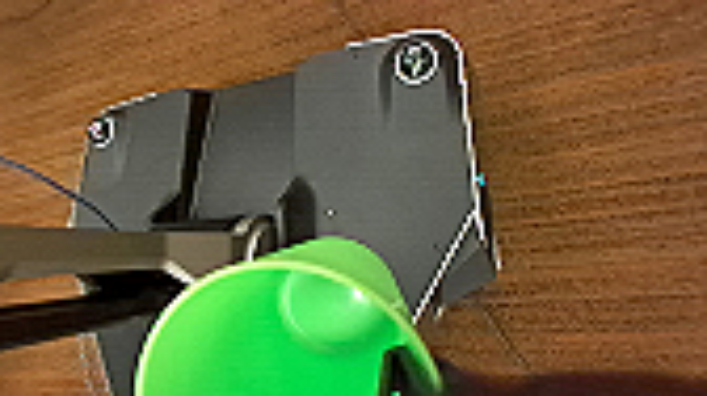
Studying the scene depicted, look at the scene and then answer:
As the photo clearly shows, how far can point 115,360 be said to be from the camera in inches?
21.15

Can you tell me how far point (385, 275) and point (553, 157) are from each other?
1.564 ft

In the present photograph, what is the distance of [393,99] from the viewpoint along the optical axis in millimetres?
485

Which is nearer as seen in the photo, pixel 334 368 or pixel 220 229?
pixel 334 368

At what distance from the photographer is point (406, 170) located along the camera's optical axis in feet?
1.501

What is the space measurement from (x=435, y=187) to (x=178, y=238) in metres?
0.279

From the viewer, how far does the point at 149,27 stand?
92.1 cm

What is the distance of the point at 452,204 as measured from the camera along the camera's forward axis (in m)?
0.431

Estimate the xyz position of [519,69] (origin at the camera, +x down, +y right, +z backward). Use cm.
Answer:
(-19.6, 25.4, -57.8)

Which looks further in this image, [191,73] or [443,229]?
[191,73]

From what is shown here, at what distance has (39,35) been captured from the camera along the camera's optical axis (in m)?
1.030

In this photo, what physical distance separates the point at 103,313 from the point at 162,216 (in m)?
0.267

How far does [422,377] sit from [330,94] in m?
0.453

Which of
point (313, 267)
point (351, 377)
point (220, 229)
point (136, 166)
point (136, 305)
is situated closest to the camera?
point (313, 267)

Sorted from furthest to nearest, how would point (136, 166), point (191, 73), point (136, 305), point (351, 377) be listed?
point (191, 73) > point (136, 166) > point (136, 305) > point (351, 377)

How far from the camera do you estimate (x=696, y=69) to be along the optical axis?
0.590 m

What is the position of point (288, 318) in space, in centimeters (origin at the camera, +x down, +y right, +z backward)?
(5.7, -3.0, -18.1)

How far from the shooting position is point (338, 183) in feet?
1.576

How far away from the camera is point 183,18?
0.890m

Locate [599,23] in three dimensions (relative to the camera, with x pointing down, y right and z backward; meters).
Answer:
(-0.285, 0.403, -0.619)

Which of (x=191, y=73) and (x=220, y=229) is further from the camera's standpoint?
(x=191, y=73)

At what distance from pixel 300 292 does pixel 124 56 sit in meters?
0.989

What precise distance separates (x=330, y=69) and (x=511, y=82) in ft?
0.896
